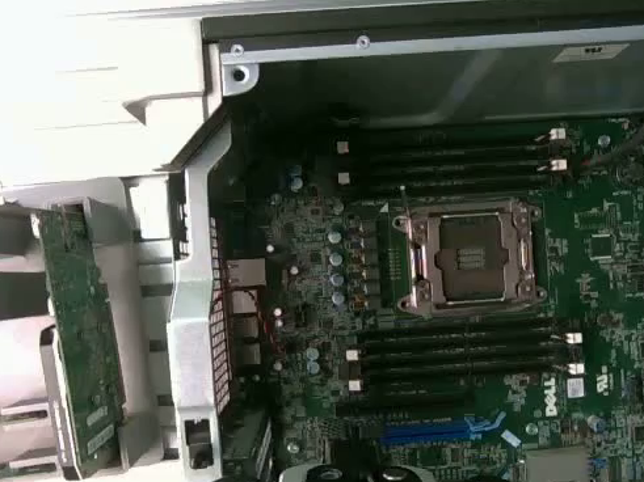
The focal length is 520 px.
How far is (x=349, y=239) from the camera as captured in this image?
353 mm

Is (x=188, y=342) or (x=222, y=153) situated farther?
(x=222, y=153)

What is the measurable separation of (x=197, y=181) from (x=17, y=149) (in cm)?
23.0

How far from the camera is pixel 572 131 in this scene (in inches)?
14.09

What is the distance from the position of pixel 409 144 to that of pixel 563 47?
0.419 ft

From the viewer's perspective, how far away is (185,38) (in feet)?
0.68

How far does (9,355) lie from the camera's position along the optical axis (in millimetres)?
356

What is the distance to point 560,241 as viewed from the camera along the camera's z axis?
13.93 inches

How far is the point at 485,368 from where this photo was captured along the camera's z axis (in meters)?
0.35

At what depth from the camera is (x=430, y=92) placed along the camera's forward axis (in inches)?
11.84

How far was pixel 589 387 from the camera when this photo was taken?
34.8 cm

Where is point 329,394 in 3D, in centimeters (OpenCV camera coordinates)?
(0.5, 10.6, 34.7)

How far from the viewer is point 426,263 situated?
1.141 feet

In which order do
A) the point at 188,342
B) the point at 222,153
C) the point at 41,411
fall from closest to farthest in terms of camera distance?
the point at 188,342 < the point at 222,153 < the point at 41,411

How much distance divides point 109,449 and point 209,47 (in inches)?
9.99

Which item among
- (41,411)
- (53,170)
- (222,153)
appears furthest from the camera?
(53,170)

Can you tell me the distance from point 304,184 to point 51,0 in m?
0.18

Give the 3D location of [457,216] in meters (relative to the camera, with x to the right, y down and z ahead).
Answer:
(0.092, -0.016, 0.352)

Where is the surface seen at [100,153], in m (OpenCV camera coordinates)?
(-0.158, -0.062, 0.374)

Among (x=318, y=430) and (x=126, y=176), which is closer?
(x=318, y=430)

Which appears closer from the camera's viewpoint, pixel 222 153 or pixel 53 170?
pixel 222 153

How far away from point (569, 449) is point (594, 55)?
25.2cm

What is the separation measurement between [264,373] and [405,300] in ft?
0.35
